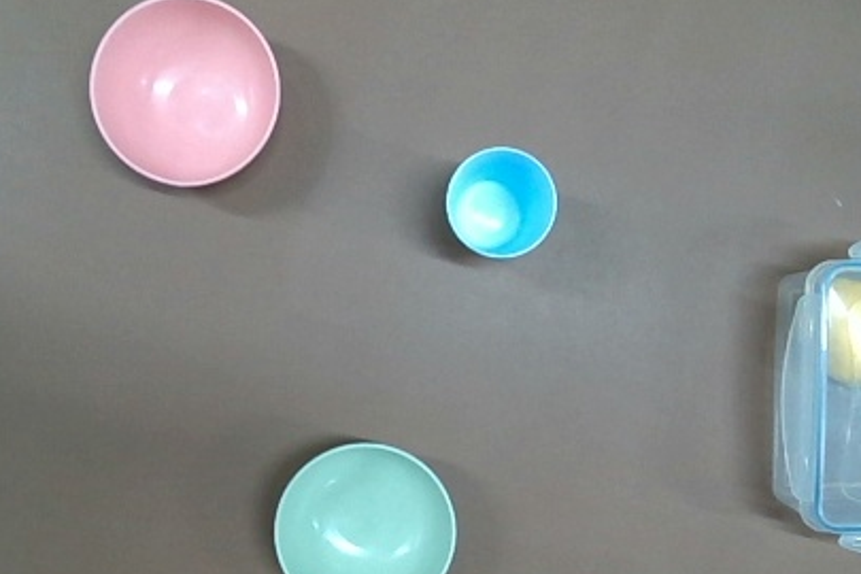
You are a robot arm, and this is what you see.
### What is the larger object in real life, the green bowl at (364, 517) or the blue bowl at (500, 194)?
the green bowl

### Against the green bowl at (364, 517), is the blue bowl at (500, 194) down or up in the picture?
up

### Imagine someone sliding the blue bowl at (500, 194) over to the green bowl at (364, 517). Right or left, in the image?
left

